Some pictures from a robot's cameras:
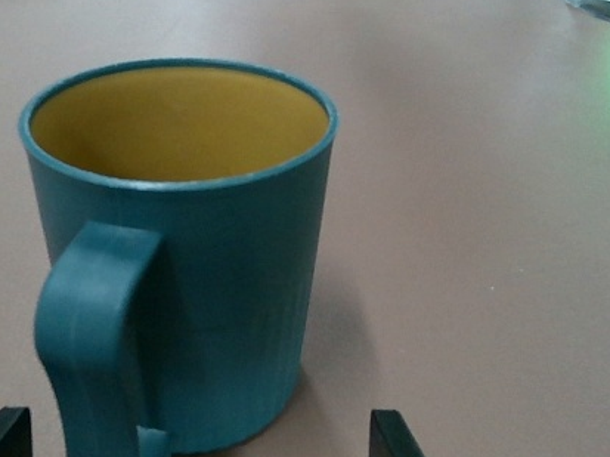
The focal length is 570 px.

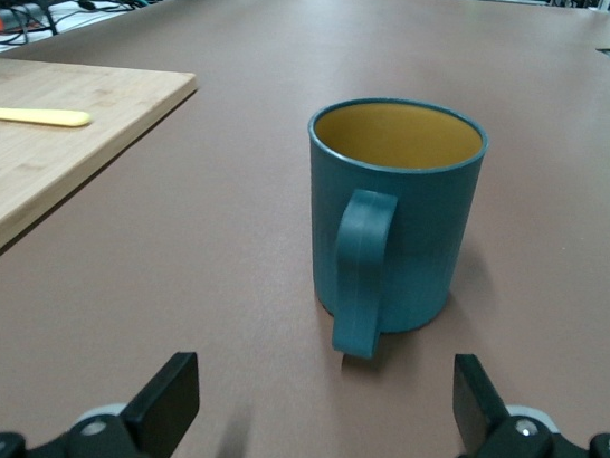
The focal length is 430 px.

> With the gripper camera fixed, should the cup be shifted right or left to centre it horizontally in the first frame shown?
right
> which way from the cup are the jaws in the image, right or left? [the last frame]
left
